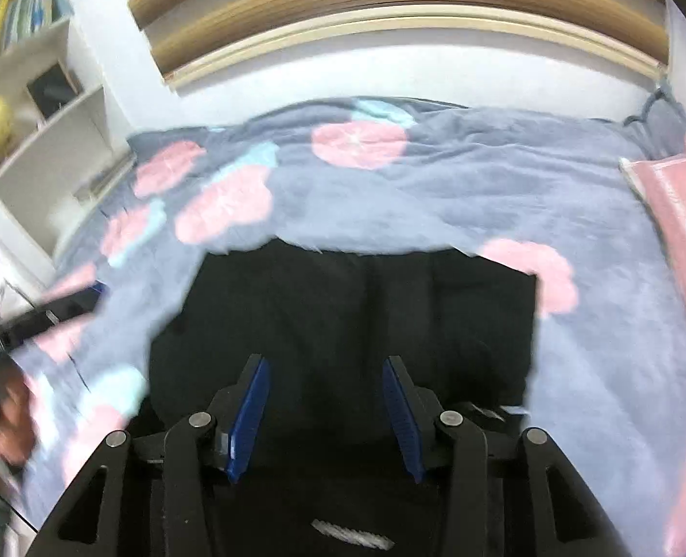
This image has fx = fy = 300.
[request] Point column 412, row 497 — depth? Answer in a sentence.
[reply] Point column 412, row 497 has a depth from the camera of 9 inches.
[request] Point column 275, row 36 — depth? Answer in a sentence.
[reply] Point column 275, row 36 has a depth from the camera of 23 inches.
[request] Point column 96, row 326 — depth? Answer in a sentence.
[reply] Point column 96, row 326 has a depth from the camera of 19 inches.
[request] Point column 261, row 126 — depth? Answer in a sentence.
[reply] Point column 261, row 126 has a depth from the camera of 30 inches.
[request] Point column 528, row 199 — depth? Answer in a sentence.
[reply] Point column 528, row 199 has a depth from the camera of 17 inches.
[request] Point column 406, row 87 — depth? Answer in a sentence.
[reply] Point column 406, row 87 has a depth from the camera of 26 inches.
